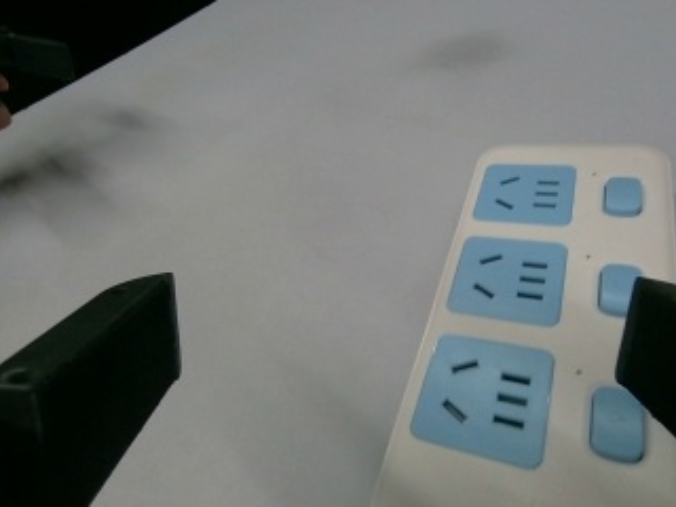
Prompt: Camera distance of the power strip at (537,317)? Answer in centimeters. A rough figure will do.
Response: About 14 cm

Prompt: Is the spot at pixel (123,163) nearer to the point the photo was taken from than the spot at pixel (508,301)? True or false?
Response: False

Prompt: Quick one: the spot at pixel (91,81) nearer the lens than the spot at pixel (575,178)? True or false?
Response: False

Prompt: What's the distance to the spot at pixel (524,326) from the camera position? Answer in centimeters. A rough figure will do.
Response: About 14 cm

